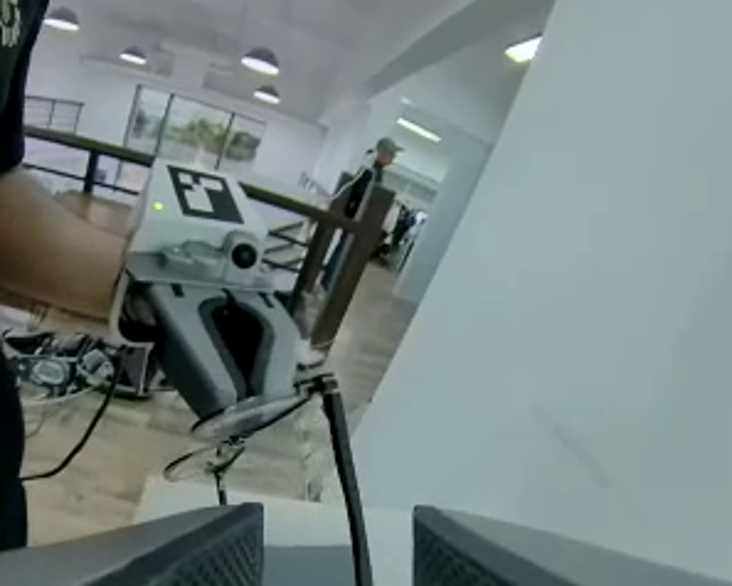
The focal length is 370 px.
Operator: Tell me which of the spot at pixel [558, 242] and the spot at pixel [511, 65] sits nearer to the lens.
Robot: the spot at pixel [558, 242]
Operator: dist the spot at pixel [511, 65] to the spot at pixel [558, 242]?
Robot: 3844 mm
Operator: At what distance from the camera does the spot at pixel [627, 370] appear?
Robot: 483 mm
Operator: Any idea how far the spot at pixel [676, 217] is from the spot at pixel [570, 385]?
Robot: 309 mm
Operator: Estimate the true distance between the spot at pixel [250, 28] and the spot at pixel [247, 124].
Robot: 1346 mm
